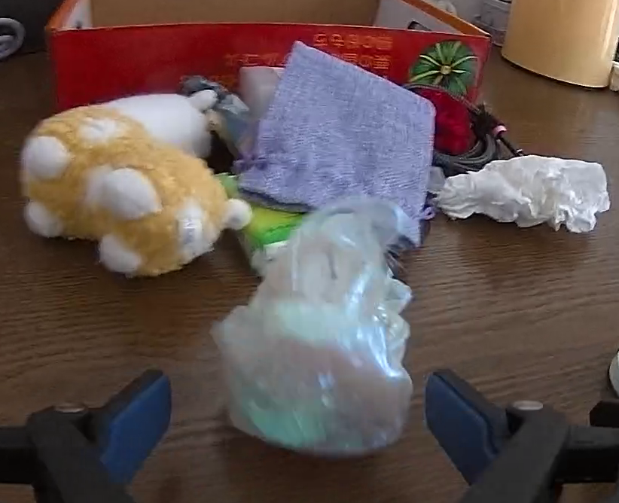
Q1. Depth-wise, the crumpled white tissue at x=525, y=189 or the red cardboard box at x=265, y=61: which comes first?
A1. The crumpled white tissue

Q2. Along the viewing direction, how far away is the yellow-white plush toy at x=122, y=189?
A2. About 20.2 cm

Q3. What's the distance from my viewpoint to pixel x=14, y=79?
A3. About 43.3 cm

Q4. Taking 10 cm as the threshold, is pixel x=516, y=397 beyond it from the camera? Return a boolean.
A4. True

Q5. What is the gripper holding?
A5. The gripper isn't holding anything.

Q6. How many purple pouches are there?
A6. There is one purple pouch.

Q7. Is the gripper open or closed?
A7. The gripper is open.

